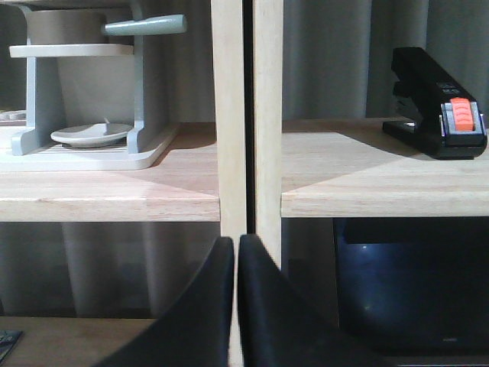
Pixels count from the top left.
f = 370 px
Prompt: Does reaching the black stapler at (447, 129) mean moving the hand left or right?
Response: right

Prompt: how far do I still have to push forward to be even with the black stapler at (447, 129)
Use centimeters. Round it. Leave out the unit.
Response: 22

